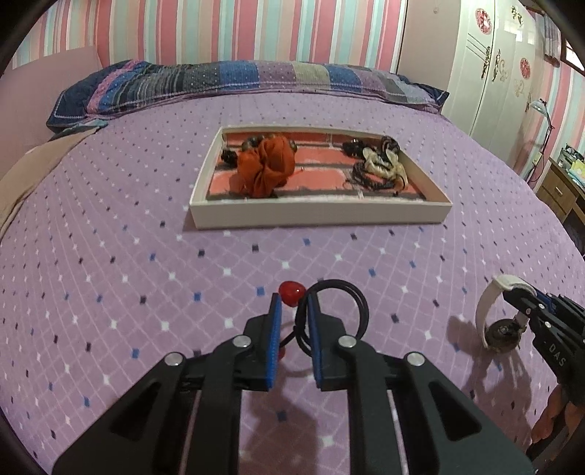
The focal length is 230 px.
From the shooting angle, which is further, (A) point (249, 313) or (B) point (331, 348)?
(A) point (249, 313)

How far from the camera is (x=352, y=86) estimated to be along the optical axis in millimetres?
876

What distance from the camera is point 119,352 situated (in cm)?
12.4

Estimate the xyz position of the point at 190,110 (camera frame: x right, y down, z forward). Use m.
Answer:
(-0.339, -0.427, 0.602)

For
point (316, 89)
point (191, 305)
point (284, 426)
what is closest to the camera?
point (284, 426)

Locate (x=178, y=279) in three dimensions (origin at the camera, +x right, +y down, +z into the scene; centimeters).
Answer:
(-10.4, 3.6, 18.5)

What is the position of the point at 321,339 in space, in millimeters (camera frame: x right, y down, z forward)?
(11, 38, 79)

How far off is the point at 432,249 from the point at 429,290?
6.8 cm

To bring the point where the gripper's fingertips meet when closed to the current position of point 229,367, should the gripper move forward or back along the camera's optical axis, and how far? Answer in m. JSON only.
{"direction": "back", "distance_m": 0.070}

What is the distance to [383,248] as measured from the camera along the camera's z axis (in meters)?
0.234

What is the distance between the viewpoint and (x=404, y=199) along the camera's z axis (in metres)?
0.306

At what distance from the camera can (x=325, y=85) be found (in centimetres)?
84.6

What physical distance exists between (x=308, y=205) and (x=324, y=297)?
0.095m

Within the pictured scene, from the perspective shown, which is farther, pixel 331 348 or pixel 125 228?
pixel 125 228

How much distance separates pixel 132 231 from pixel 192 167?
0.506 ft

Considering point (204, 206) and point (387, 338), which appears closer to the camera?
point (387, 338)

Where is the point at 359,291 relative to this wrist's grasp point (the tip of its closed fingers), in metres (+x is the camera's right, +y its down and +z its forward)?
(0.044, -0.001, 0.010)

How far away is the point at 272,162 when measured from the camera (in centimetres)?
24.6

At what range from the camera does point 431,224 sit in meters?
0.273

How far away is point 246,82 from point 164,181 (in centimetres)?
73.9

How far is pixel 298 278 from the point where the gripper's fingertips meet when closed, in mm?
69

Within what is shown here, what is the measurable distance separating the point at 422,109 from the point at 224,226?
1373 millimetres

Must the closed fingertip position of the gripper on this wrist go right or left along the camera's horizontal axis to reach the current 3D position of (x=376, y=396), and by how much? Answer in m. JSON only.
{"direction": "right", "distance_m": 0.023}

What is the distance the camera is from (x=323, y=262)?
0.215 metres

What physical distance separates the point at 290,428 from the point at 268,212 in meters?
0.194

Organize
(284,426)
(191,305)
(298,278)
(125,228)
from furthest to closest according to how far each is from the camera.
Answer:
(125,228) > (298,278) > (191,305) > (284,426)

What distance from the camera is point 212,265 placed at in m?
0.201
